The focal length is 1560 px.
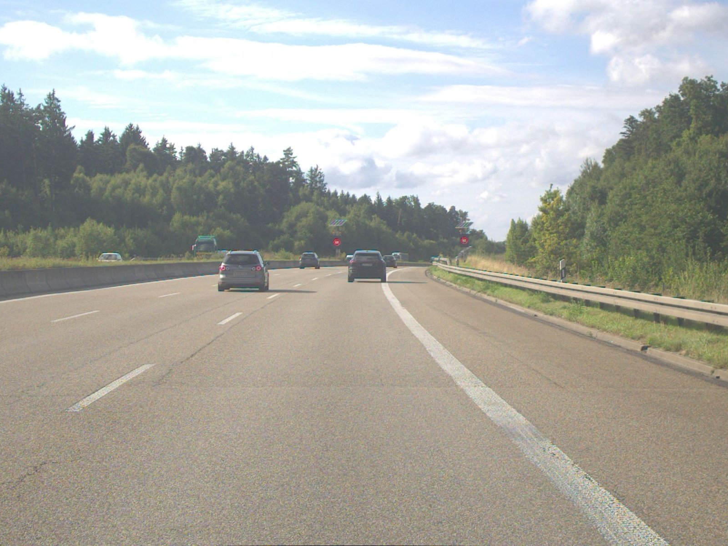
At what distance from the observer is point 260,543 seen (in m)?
8.13

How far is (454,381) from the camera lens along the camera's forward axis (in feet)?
60.2

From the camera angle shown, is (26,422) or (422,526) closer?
(422,526)

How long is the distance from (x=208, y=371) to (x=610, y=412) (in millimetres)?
6017

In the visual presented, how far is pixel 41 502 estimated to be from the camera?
9304 mm

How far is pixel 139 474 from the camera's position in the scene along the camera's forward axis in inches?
415

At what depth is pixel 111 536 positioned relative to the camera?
8.20 m

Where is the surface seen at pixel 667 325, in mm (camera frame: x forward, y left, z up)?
(28008, -5431, -932)

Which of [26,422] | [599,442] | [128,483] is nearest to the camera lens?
[128,483]

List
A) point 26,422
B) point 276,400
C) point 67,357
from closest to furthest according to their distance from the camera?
point 26,422 → point 276,400 → point 67,357

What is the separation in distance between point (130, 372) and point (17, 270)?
32.7 m

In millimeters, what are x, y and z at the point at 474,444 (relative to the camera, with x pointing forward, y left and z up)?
(12304, -874, -1345)

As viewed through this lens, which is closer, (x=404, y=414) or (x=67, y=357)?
(x=404, y=414)

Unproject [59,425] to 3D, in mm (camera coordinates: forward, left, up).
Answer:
(13425, 2633, -1306)

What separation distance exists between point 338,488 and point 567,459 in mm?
2255

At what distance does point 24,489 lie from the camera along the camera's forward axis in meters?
9.78

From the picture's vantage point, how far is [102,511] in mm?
9062

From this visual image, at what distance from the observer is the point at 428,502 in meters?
9.54

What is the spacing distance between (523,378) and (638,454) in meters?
7.08

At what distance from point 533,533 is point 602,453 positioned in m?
3.44

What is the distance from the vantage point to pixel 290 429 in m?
13.2

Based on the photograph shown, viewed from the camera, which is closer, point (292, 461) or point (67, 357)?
point (292, 461)

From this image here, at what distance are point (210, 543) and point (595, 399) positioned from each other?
28.4 ft
